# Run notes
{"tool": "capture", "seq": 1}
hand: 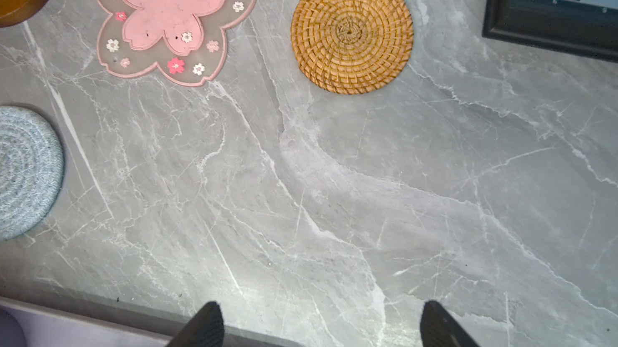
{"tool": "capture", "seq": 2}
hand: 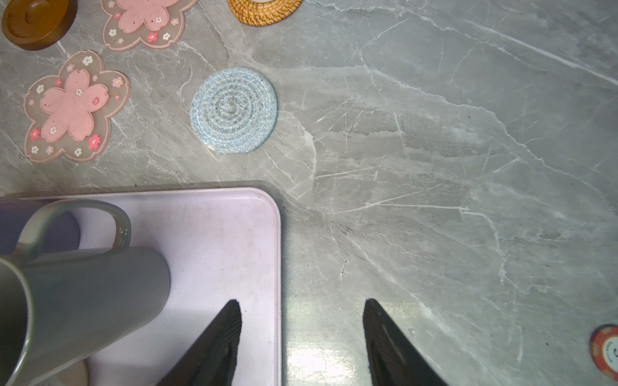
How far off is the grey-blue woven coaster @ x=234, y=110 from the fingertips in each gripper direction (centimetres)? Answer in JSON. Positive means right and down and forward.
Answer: {"right_cm": -7.6, "down_cm": -4.8, "forward_cm": 20.6}
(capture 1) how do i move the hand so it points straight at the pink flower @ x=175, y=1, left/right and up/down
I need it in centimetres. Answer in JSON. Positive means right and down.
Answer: {"right_cm": -13.2, "down_cm": -8.9}
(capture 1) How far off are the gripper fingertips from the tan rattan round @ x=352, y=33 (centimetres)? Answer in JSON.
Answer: {"value_cm": 21.5}
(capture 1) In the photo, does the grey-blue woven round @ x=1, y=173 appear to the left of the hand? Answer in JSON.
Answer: {"value": true}
